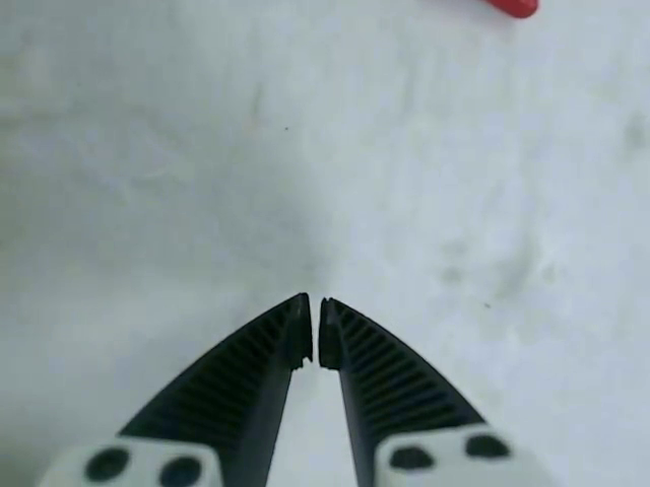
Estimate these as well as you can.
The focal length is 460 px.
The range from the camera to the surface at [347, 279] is 5.2 in.
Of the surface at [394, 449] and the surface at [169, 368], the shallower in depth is the surface at [394, 449].
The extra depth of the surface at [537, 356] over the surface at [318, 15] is 1.2 in.
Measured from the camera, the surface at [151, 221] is 4.9 in away.
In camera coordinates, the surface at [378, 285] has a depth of 5.2 in.
